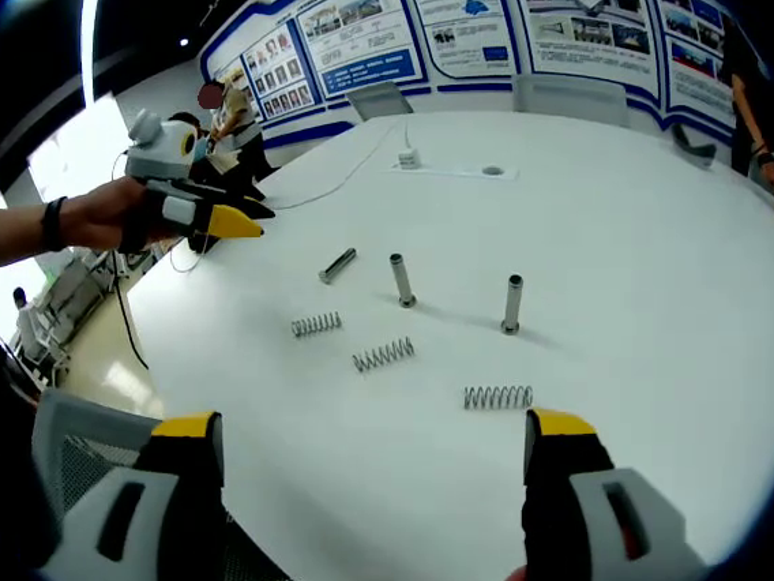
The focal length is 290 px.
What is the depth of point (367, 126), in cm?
102.9
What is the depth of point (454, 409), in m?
0.19
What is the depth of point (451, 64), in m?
1.66
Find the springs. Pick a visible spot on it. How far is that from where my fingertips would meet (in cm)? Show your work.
Where the fingertips would meet: at (383, 411), depth ~ 12.5 cm
Springs: at (383, 353), depth ~ 24.7 cm
Ahead = object depth - fingertip depth = 24.7 - 12.5 = 12.2 cm
Right of the fingertips ~ 0.4 cm
Down from the fingertips ~ 0.2 cm
Straight-line distance = sqrt(ahead**2 + right**2 + down**2) = sqrt(12.2**2 + 0.4**2 + 0.2**2) = 12.2 cm
